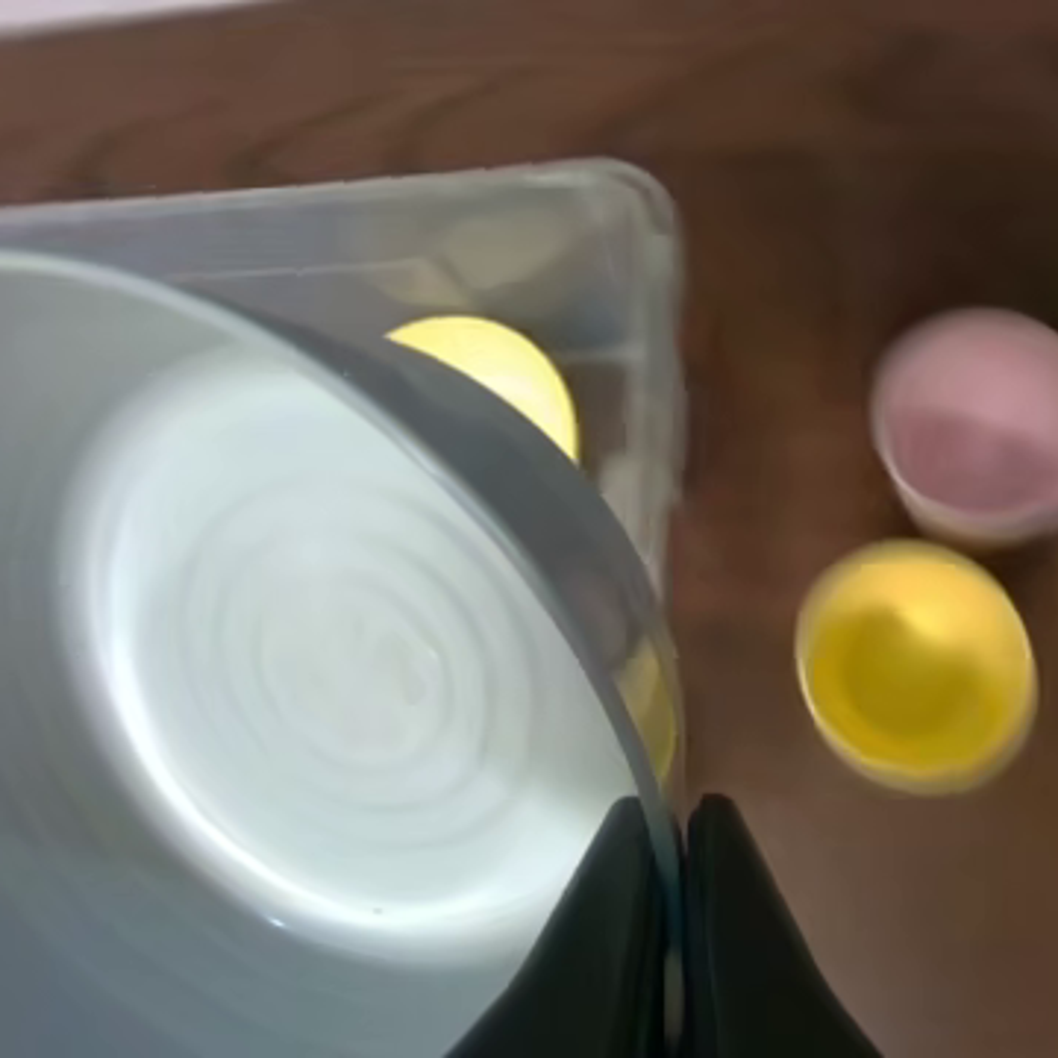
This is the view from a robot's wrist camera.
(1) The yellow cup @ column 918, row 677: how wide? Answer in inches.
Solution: Somewhere near 3.0 in.
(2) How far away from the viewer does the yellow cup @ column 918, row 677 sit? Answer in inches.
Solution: That's 14.0 in.
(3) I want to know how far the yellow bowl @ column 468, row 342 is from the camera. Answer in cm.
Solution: Estimated at 39.8 cm.
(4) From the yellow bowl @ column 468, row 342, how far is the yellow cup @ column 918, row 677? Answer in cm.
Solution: Approximately 22.5 cm.
